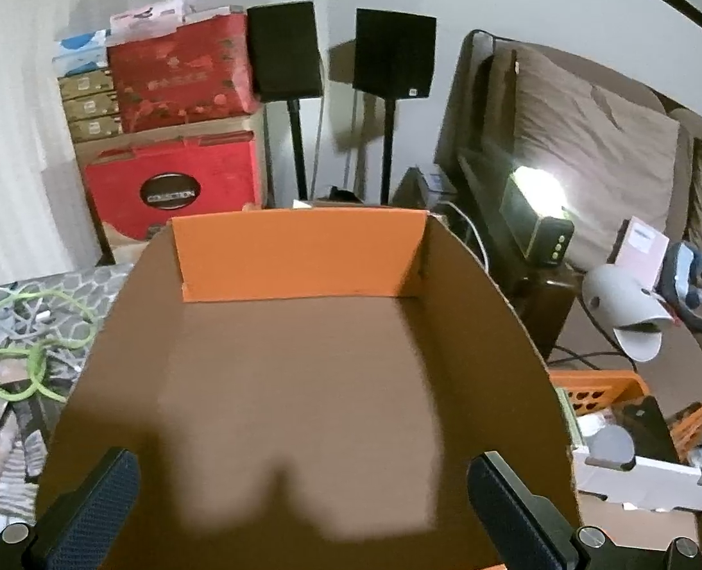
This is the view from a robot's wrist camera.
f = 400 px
1. What depth does the camera see the spot at pixel (121, 303) at? A rough figure will do. Write numbers in words.
twenty-three centimetres
2. Any idea how far the spot at pixel (186, 129) is from the spot at pixel (339, 14)? A rough figure will do. Write numbers in words.
fifty-seven centimetres
3. Tell me the distance between the camera and the spot at pixel (283, 153). A rough figure will do. Write numbers in words.
one hundred five centimetres
